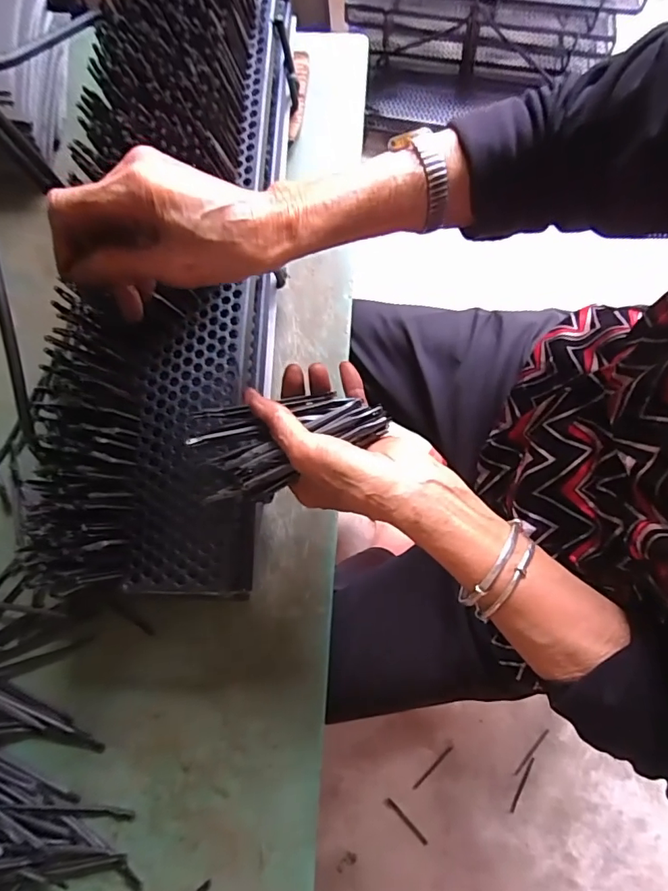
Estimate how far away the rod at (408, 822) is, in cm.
92.2
